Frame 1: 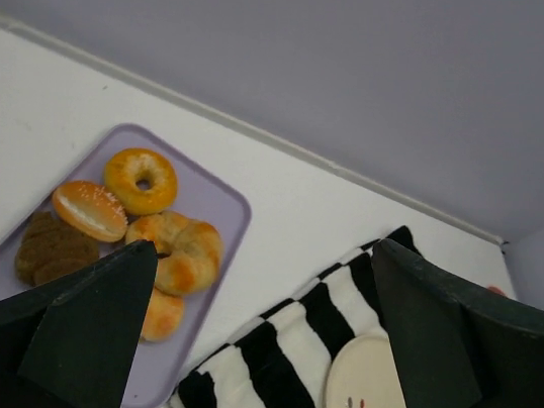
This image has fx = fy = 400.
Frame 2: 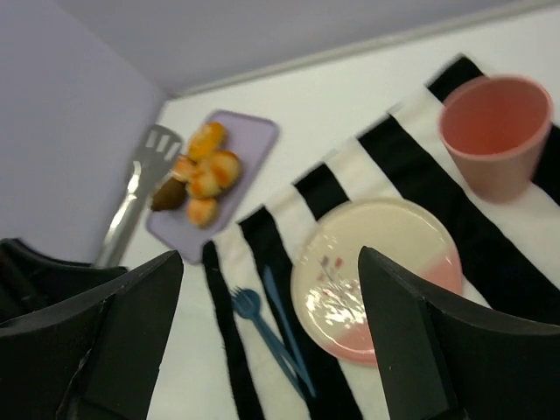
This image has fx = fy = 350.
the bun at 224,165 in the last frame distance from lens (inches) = 23.8
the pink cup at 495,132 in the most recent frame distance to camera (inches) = 14.0
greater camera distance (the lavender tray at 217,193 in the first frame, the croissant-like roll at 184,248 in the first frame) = lavender tray
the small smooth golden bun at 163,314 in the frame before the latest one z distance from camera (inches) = 16.1
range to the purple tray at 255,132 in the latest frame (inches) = 26.3
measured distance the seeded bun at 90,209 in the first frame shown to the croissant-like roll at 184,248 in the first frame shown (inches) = 4.1
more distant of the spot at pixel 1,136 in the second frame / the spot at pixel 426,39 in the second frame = spot at pixel 1,136 in the second frame
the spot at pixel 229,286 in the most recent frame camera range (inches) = 21.1
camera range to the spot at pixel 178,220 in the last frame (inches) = 27.2
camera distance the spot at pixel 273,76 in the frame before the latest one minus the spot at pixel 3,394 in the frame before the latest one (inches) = 20.4
